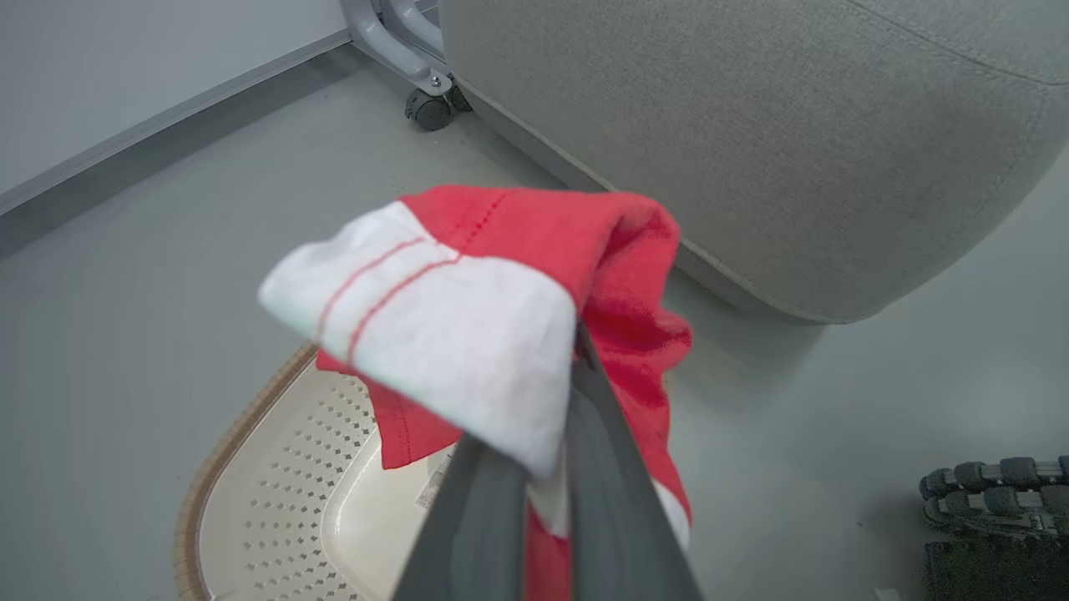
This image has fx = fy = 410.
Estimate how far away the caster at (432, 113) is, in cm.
58.1
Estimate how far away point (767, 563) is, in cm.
36.5
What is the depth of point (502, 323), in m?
0.069
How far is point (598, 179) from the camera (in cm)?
42.8
